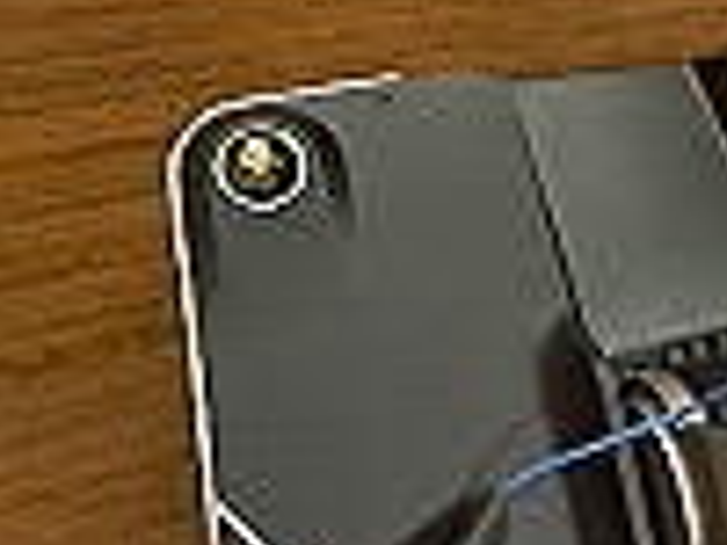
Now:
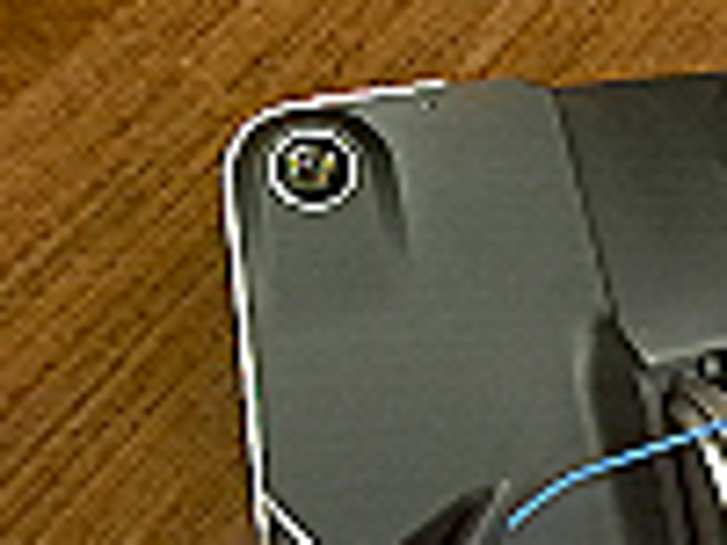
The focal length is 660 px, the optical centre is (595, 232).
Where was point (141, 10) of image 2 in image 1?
out of view
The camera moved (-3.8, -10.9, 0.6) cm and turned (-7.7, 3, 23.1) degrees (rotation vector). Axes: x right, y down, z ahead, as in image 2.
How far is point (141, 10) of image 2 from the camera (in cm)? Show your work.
Match in image 1: out of view, so can't triangulate
Depth ≈ 69.1 cm
